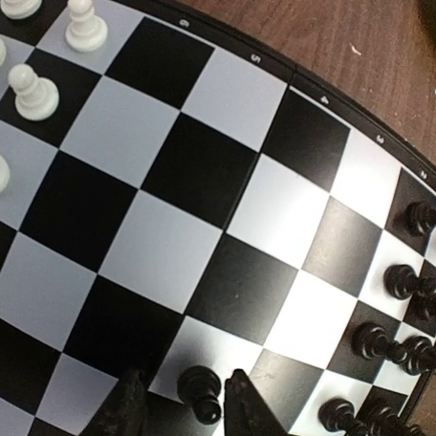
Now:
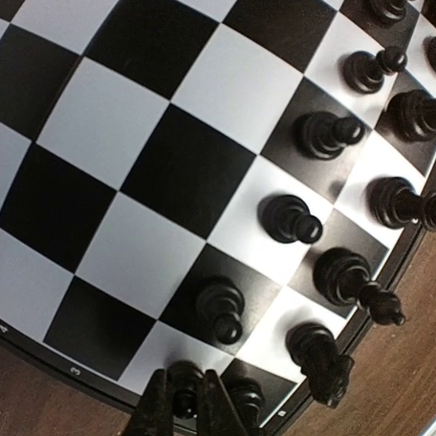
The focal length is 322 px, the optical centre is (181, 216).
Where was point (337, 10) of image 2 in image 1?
[325, 368]
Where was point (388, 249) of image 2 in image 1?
out of view
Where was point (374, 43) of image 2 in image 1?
[352, 380]
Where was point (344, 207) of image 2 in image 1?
out of view
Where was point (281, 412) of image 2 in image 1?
out of view
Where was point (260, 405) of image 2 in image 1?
out of view
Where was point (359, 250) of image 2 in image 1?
out of view
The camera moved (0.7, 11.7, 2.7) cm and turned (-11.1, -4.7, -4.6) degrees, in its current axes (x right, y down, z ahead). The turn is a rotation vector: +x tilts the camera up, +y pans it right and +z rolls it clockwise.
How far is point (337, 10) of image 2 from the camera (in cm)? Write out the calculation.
In image 1: (325, 368)
Lens distortion: too large to triangulate
Depth by eye ≈ 9.0 cm
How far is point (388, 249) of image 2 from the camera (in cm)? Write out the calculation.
In image 1: out of view, so can't triangulate
Depth by eye ≈ 10.4 cm
